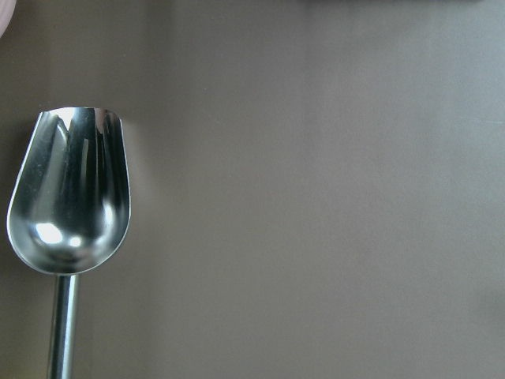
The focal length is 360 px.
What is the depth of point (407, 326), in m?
0.365
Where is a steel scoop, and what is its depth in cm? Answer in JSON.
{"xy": [69, 208], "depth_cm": 31.5}
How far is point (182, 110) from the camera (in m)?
0.341
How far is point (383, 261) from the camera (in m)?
0.361
